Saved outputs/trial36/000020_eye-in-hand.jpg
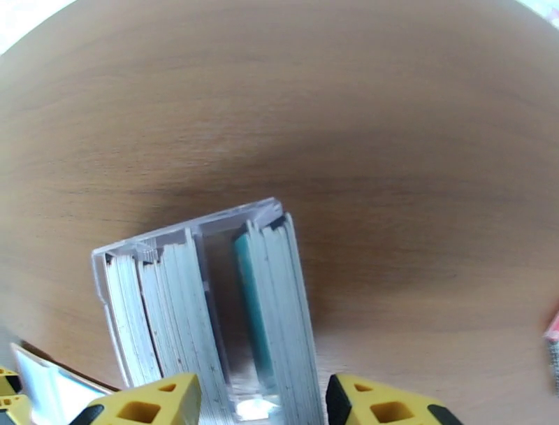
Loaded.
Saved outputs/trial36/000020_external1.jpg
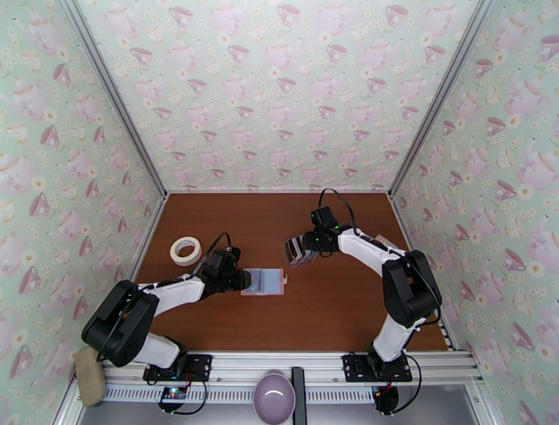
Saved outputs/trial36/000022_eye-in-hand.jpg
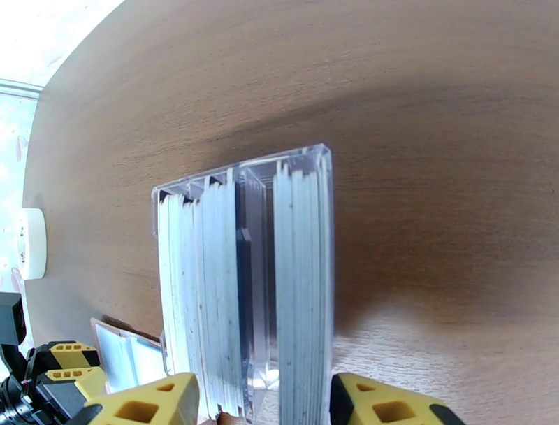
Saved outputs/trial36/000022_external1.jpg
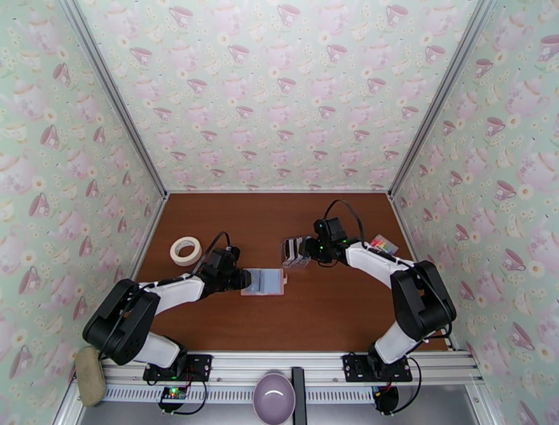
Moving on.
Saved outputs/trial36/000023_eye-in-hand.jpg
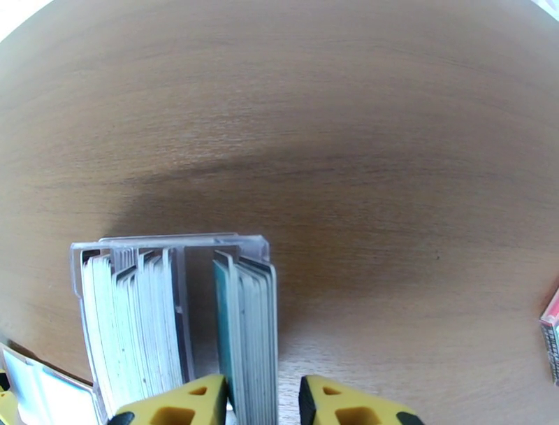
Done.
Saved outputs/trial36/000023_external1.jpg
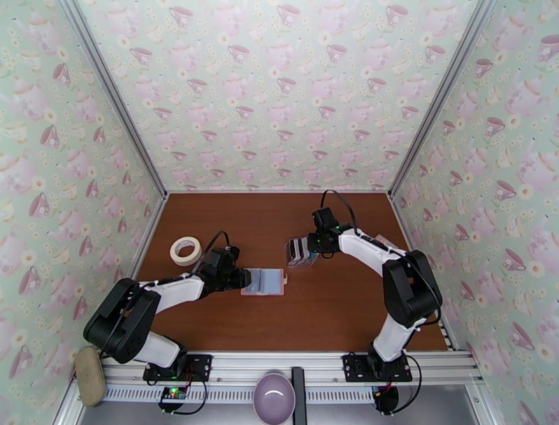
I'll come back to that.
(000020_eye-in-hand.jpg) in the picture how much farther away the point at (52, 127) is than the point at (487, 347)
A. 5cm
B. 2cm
A.
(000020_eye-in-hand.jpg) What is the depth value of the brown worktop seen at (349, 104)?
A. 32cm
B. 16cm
B.
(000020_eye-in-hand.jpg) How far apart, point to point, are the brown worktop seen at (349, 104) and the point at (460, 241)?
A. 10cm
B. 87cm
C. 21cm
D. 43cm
A.
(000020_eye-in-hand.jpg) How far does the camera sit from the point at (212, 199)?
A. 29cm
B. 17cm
B.
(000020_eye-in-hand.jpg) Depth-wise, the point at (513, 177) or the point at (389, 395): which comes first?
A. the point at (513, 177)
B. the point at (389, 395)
B.
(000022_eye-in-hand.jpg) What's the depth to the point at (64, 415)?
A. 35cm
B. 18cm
B.
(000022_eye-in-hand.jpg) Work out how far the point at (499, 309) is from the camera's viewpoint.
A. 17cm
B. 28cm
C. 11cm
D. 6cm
C.
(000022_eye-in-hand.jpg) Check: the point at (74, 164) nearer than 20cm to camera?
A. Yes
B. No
B.
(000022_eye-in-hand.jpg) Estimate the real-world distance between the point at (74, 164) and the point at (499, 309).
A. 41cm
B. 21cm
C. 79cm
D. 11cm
A.
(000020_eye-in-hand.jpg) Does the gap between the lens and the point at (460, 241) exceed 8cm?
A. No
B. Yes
B.
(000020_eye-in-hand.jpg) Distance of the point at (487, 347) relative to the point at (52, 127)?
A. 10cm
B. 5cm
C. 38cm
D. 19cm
C.
